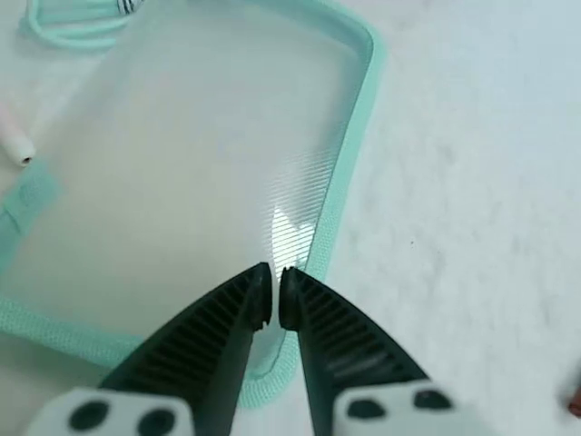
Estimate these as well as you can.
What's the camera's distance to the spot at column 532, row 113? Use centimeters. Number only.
25
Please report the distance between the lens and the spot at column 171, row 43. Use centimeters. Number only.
23
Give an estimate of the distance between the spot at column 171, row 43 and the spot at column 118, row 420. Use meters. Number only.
0.20
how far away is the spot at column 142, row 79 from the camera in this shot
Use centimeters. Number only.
21
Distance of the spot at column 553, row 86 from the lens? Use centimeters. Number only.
27
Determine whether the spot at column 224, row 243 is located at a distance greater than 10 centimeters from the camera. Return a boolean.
true
